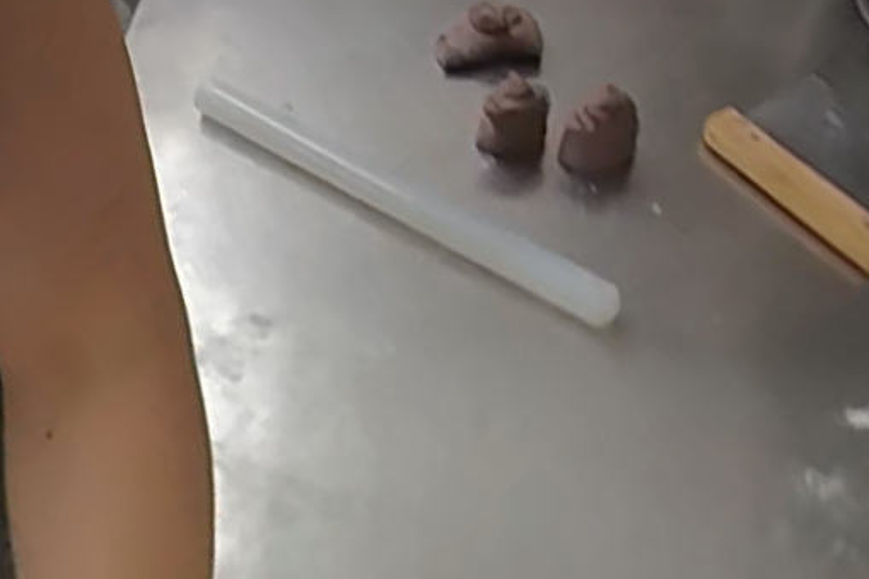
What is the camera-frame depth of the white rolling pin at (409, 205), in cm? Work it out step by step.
Edges: (198, 90), (618, 315)
Actual size parallel to the image plane ≈ 31.1 cm
Size in pixels = √((618 - 198)² + (315 - 90)²) = 476 px
Focal length ≈ 1030 px
Depth = focal length × actual size / size in pixels = 1030 × 31.1 / 476 = 67.3 cm
